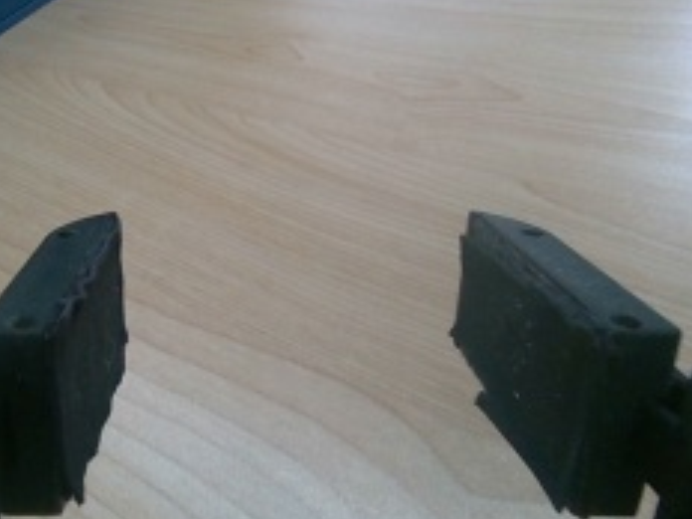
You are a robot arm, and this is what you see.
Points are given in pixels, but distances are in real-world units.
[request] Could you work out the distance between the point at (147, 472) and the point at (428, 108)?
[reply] The point at (428, 108) lies at a distance from the point at (147, 472) of about 0.18 meters.
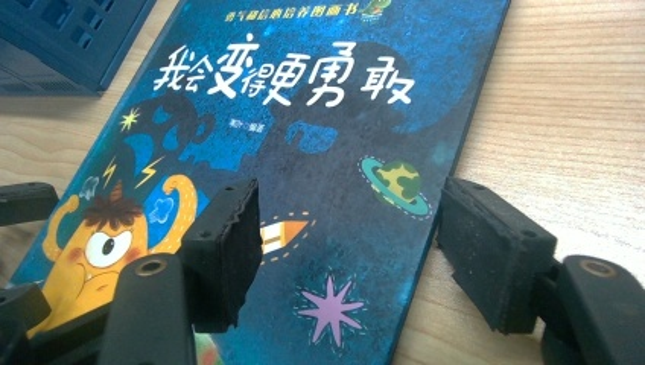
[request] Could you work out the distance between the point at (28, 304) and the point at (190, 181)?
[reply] The point at (190, 181) lies at a distance from the point at (28, 304) of about 0.09 meters.
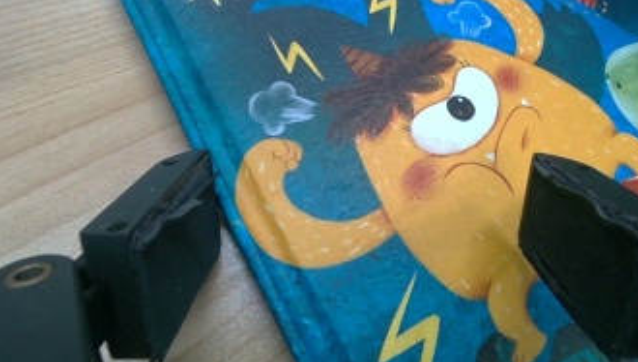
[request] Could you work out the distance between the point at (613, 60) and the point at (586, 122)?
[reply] The point at (586, 122) lies at a distance from the point at (613, 60) of about 0.03 meters.
